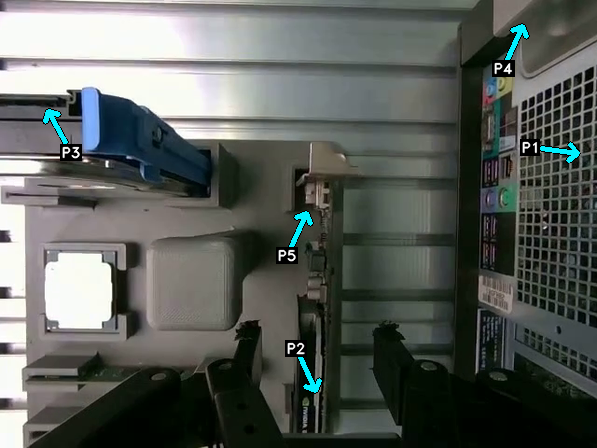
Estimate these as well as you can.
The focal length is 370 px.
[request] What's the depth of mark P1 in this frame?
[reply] 166 millimeters
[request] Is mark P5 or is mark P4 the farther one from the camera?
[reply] mark P5
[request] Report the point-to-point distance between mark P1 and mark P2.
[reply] 166 millimeters
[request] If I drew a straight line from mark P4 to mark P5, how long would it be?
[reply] 162 millimeters
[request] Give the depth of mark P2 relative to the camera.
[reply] 181 millimeters
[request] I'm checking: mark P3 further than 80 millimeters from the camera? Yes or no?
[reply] yes
